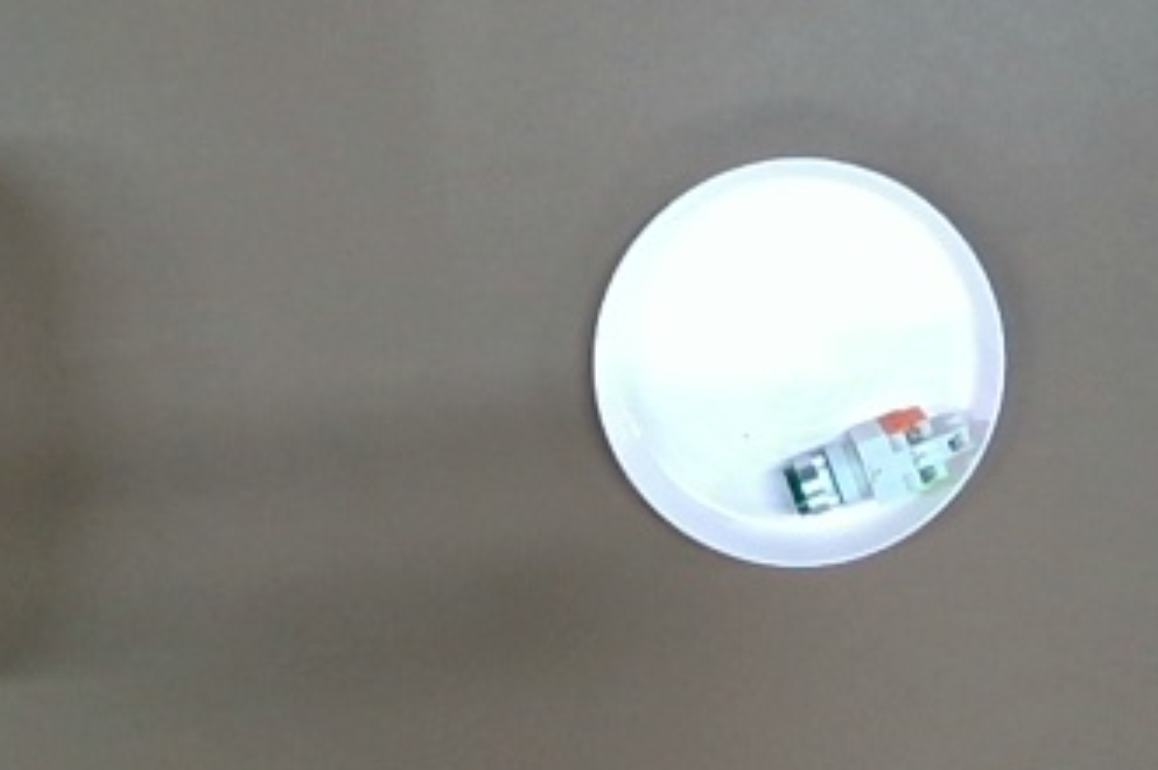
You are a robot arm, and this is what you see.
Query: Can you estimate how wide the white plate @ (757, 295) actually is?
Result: 7.4 in
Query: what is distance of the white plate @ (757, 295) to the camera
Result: 24.3 in
